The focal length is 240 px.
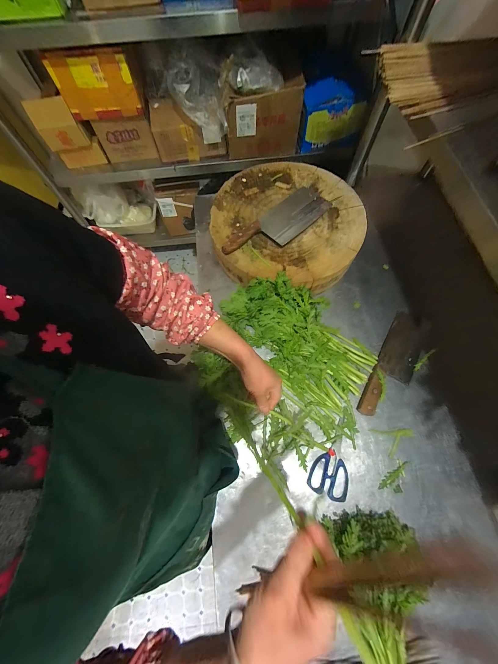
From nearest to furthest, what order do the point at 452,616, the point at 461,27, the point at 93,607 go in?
1. the point at 93,607
2. the point at 452,616
3. the point at 461,27

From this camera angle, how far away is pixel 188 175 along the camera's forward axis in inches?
44.95

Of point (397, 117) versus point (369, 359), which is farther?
point (397, 117)

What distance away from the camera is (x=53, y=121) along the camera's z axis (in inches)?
36.92

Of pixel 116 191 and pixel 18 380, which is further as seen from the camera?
pixel 116 191

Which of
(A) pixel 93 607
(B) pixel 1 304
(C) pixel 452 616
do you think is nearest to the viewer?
(B) pixel 1 304

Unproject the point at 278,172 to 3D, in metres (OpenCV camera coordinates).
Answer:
(0.086, -0.461, 0.702)

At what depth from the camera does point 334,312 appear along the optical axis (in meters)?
0.638

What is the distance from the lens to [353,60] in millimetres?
1002

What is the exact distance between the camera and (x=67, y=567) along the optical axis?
0.173m

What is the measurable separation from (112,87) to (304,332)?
3.657 ft

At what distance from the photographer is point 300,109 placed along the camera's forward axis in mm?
939

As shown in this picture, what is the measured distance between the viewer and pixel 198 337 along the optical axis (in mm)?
417

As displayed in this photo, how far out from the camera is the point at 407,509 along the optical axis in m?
0.480

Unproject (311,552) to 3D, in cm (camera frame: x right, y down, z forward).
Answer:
(5.6, 19.7, 21.8)

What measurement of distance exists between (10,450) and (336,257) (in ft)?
2.072

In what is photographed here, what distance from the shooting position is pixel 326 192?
67.5 cm

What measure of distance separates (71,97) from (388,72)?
3.506 ft

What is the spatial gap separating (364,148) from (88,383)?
85.7 centimetres

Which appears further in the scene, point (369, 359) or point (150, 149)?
point (150, 149)

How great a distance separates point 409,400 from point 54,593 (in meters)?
0.627

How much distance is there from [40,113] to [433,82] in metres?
1.276

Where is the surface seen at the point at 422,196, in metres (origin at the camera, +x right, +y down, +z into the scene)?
(0.555, -0.433, 0.779)
